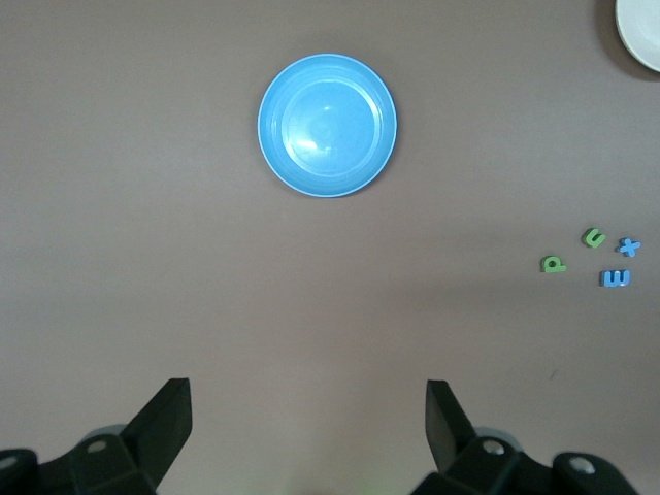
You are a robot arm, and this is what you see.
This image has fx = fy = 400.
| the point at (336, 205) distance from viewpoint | 610 mm |
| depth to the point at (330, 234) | 618 mm |
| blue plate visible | true |
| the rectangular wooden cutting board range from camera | can't see any rectangular wooden cutting board |
